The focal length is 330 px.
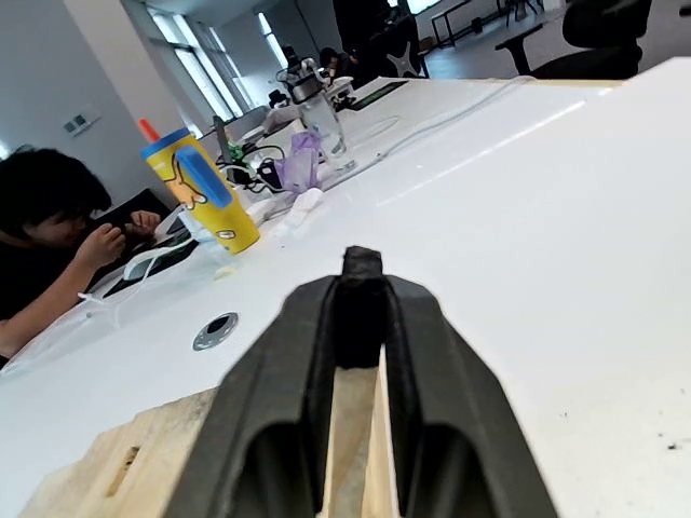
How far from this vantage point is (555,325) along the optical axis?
0.195 metres

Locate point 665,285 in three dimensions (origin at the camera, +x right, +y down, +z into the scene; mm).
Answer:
(177, 6, 182)

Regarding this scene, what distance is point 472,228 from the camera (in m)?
0.315

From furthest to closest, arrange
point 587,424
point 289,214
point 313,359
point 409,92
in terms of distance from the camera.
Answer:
point 409,92, point 289,214, point 587,424, point 313,359

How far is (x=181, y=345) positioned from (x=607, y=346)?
1.336 feet

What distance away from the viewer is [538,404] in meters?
0.165

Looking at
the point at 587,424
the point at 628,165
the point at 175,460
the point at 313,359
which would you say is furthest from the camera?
the point at 628,165

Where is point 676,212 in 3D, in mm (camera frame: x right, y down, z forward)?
(218, -42, 216)

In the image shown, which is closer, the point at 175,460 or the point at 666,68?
the point at 175,460

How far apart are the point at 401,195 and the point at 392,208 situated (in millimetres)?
33

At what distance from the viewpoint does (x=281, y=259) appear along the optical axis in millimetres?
475

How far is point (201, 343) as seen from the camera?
0.372m

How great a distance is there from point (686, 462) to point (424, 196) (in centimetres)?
34.6

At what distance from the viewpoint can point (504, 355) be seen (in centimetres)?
19.5

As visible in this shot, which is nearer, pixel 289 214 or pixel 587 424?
pixel 587 424

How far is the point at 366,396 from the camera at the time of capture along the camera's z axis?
0.327 feet

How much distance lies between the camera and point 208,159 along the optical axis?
527 mm

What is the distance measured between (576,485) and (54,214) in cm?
118.1

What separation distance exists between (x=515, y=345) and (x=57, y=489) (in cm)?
34.5

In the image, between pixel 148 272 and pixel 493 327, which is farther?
pixel 148 272

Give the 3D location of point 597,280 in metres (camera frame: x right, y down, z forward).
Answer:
(0.155, 0.003, 0.205)

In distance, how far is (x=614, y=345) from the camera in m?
0.170

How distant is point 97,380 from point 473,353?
511mm
